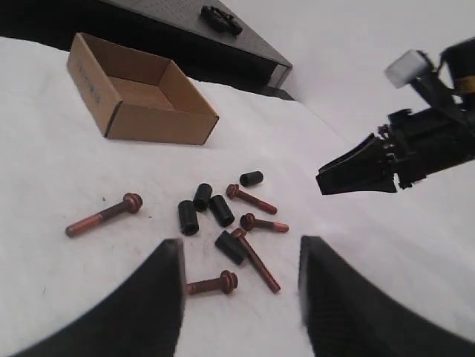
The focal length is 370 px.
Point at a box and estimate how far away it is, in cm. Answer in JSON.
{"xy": [159, 123], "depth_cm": 43.8}
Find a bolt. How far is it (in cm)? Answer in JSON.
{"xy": [99, 216], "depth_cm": 30.5}
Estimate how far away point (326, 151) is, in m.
0.759
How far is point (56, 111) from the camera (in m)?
0.402
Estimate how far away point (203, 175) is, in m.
0.453
